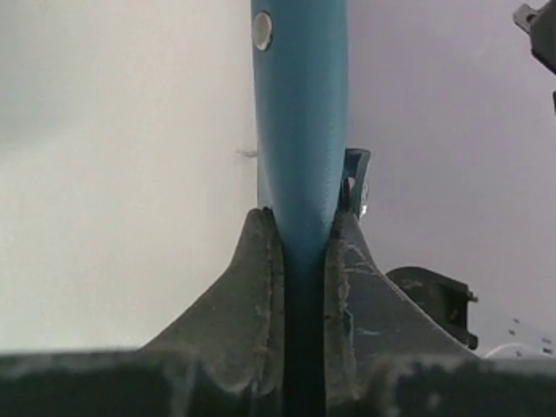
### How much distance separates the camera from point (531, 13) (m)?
Roughly 0.332 m.

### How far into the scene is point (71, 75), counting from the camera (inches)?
Roughly 9.2 in.

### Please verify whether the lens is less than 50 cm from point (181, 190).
Yes.

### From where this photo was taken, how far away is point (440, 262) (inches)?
Roughly 33.6 in.

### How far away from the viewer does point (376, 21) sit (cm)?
Roughly 75.9 cm.

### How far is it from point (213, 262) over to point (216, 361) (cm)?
Roughly 34.2 cm.

